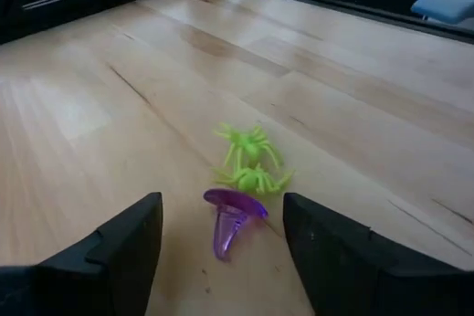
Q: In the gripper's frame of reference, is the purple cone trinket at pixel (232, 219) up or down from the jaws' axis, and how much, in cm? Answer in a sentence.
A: That's 0.4 cm down, gripper frame.
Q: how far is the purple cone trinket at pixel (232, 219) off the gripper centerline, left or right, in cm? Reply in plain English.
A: Roughly 0.3 cm right for the purple cone trinket at pixel (232, 219).
